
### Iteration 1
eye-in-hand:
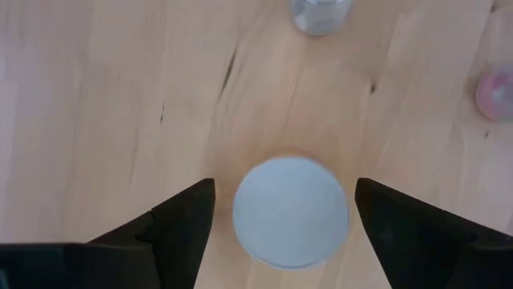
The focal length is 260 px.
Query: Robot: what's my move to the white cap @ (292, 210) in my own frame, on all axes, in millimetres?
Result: Approximately 3 mm to the right, 0 mm down and 13 mm back.

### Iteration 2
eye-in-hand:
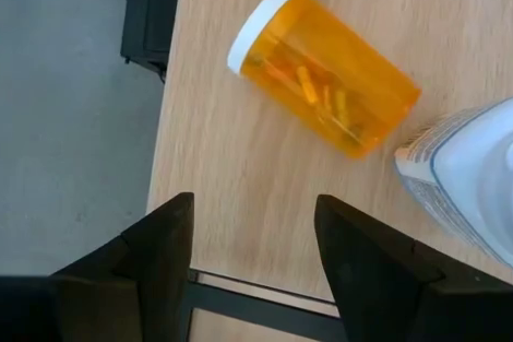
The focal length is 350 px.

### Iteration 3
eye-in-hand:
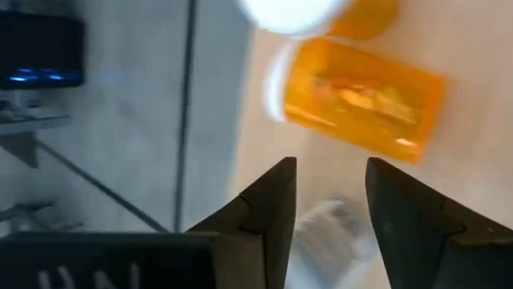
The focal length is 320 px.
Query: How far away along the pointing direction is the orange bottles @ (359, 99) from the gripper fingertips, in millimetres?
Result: 52 mm ahead.
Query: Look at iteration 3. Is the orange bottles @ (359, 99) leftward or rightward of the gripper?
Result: Right for the orange bottles @ (359, 99).
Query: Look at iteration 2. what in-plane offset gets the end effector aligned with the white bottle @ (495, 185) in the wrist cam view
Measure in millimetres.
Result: You'd go 56 mm to the right and 18 mm up.
